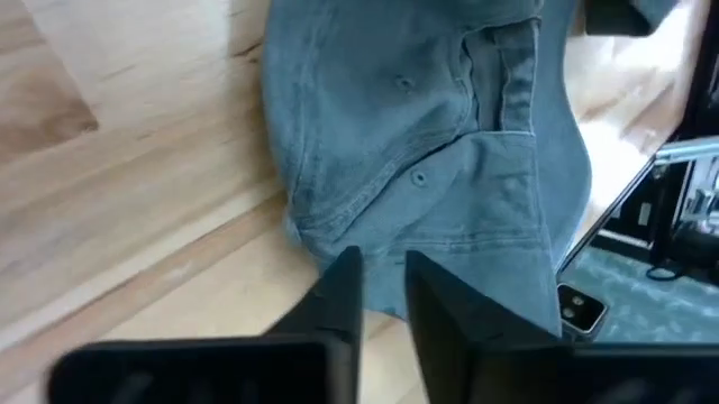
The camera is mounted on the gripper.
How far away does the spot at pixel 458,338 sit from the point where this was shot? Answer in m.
0.065 m
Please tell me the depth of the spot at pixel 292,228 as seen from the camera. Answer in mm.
135 mm
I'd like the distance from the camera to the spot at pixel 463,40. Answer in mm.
174 mm
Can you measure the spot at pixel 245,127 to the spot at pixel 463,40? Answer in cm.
11.4 cm
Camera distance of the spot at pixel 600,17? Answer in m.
0.245 m
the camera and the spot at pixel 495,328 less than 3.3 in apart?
yes
